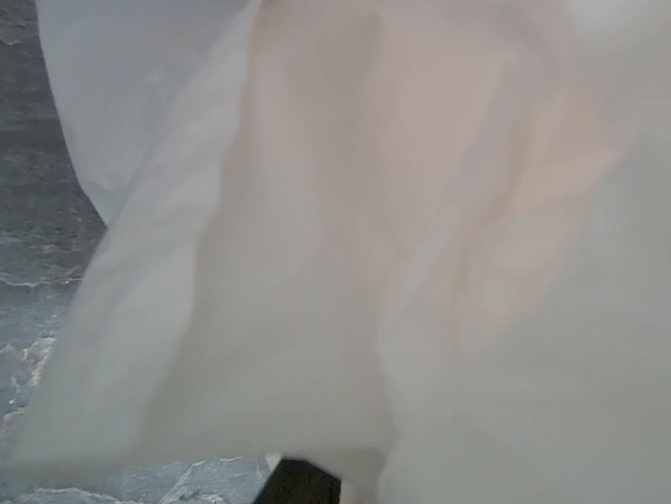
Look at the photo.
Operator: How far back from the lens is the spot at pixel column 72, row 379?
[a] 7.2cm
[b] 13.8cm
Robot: b
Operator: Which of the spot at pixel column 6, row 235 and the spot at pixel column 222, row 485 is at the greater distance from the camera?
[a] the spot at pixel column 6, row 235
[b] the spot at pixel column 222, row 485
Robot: b
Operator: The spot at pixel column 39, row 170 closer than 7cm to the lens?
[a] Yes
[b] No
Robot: b
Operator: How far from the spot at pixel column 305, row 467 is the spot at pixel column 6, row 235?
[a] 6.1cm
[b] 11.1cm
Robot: b
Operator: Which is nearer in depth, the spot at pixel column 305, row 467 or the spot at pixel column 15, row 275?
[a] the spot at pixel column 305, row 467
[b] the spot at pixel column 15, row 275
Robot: a
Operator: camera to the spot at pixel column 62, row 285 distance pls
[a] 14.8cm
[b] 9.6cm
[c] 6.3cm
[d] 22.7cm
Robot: a
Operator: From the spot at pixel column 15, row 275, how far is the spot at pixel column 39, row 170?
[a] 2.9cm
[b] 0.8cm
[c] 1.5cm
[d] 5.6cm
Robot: a
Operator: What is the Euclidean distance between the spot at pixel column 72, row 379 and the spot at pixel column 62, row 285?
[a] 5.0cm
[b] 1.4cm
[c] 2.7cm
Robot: c
